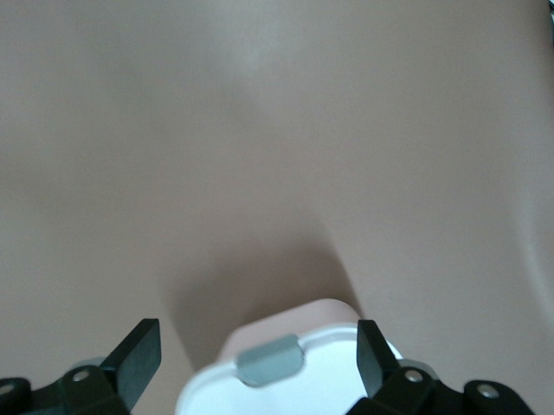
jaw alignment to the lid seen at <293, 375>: 1 inch to the right and 4 inches down.
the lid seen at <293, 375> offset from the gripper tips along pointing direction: 6 inches.
